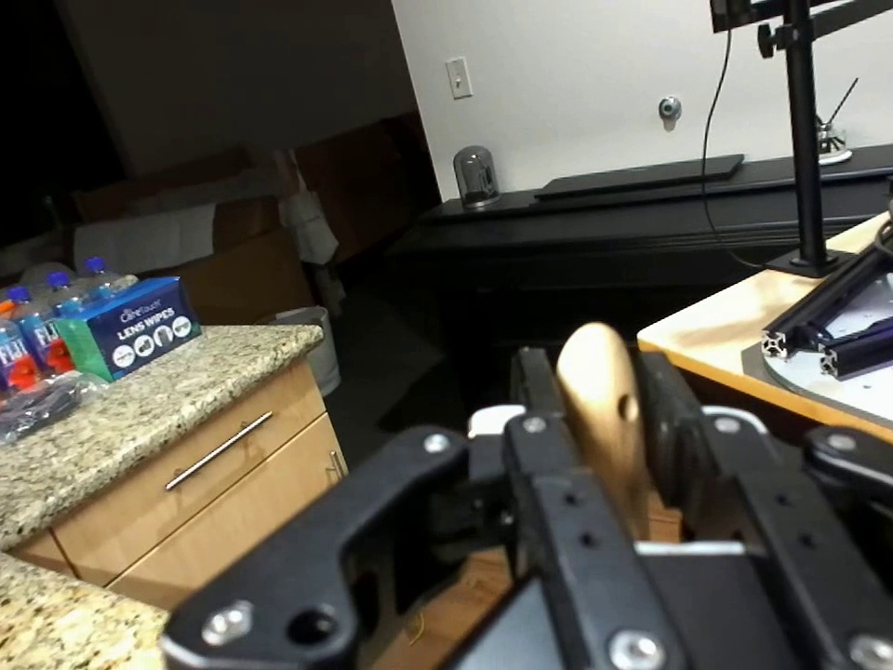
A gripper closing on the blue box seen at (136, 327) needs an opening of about 12 centimeters.
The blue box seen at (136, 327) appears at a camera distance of 115 centimeters.
